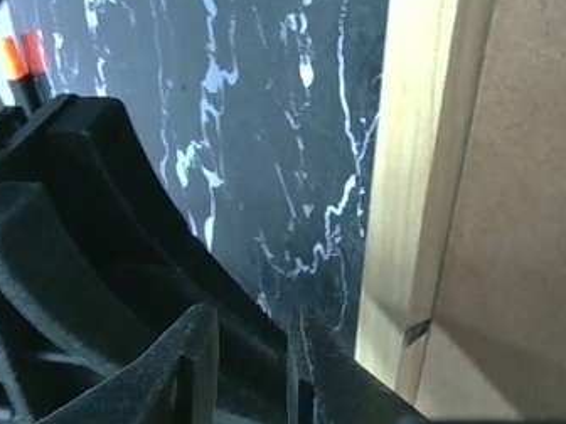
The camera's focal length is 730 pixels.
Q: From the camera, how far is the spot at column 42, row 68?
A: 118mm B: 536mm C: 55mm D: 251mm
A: B
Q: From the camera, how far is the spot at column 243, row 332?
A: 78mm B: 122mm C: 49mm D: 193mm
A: D
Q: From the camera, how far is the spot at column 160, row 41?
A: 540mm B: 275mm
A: B
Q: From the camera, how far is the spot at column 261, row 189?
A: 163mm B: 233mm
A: B
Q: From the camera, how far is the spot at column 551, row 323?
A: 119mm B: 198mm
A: A
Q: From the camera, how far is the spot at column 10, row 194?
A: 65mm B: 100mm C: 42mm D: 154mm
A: D
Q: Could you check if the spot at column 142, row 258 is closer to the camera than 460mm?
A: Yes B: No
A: A
